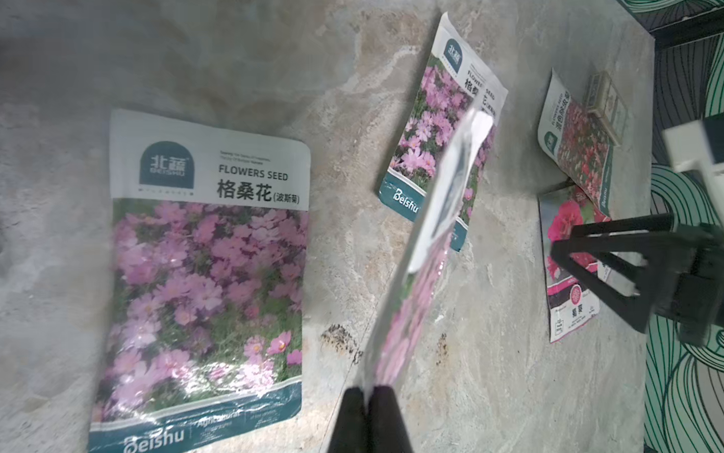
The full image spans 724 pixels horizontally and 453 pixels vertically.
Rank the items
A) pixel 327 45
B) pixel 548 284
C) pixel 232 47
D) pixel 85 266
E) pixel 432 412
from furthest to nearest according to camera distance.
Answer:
pixel 548 284 → pixel 432 412 → pixel 327 45 → pixel 232 47 → pixel 85 266

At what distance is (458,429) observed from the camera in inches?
13.31

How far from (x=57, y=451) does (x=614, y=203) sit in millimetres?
652

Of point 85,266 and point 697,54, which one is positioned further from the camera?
point 697,54

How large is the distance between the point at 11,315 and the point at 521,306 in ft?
1.350

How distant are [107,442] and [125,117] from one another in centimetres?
15.5

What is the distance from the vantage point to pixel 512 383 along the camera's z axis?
0.384 meters

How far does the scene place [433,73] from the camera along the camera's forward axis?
0.298 m

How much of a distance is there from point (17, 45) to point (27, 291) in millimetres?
106

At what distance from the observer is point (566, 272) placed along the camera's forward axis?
432mm

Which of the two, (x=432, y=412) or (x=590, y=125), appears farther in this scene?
(x=590, y=125)

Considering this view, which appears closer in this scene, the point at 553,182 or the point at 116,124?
the point at 116,124

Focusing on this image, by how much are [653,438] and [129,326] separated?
0.865 m

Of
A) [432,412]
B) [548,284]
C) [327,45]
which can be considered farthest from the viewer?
[548,284]

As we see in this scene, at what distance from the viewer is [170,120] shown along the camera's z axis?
7.40 inches

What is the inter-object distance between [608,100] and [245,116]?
19.43 inches

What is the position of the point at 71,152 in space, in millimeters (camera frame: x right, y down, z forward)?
(-142, -34, 167)

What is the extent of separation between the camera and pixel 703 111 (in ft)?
1.976

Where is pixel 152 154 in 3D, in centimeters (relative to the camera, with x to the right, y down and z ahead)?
(-11.2, -3.7, 18.3)

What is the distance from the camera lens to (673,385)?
628mm

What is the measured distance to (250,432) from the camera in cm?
22.7

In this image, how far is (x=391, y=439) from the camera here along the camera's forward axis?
75mm

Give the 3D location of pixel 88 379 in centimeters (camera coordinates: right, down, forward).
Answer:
(-13.6, 7.0, 17.6)
